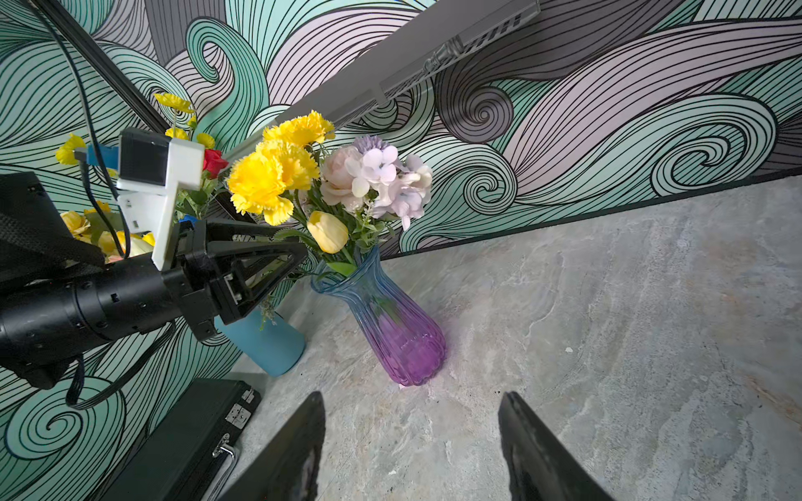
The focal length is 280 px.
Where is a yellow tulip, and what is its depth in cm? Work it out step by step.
Position in the image: (327, 228)
Edges: (315, 211), (341, 248)
Apparent size = √((341 − 315)² + (248 − 211)²) = 45 px
Real size ≈ 4.2 cm
Distance = focal length × real size / apparent size = 280 × 4.2 / 45 = 26.1 cm
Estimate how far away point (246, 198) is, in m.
0.221
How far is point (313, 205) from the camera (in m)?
0.285
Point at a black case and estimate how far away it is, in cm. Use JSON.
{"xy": [171, 470], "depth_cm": 47.1}
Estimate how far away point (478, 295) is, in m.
0.522
